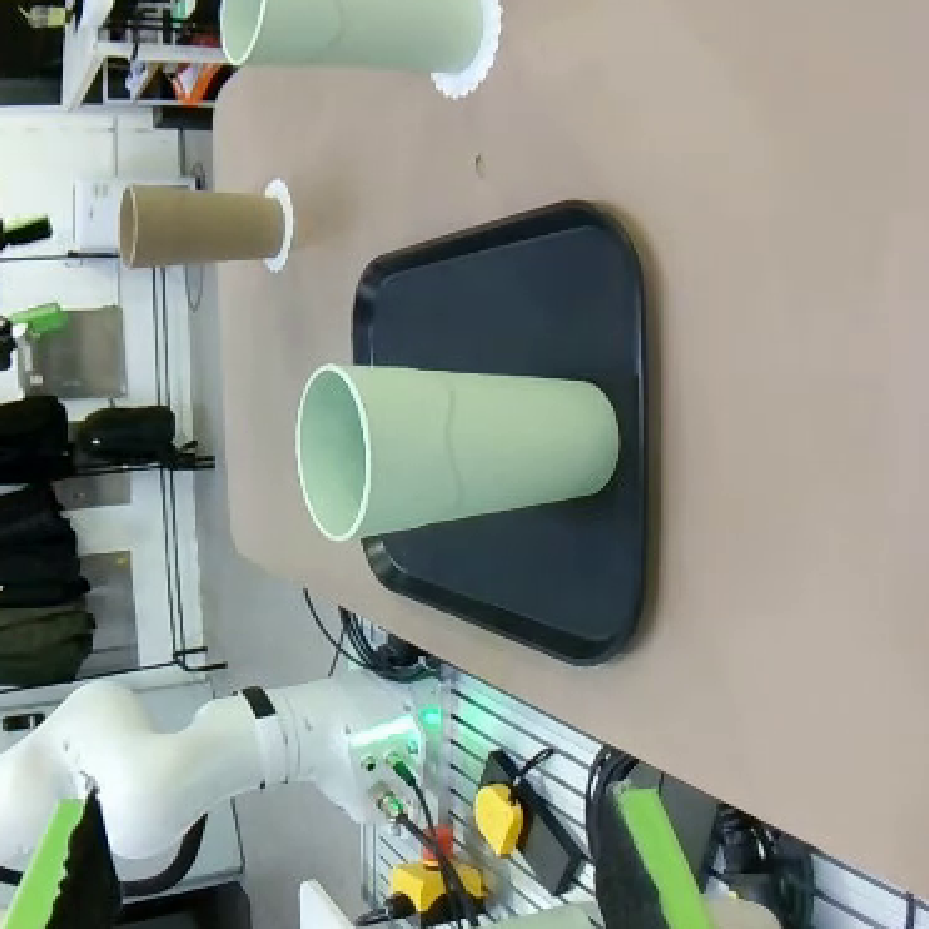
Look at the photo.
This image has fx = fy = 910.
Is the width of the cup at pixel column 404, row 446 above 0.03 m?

Yep

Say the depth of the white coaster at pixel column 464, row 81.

Roughly 0.557 m

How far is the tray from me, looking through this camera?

Roughly 0.523 m

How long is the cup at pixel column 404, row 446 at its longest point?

Roughly 0.173 m

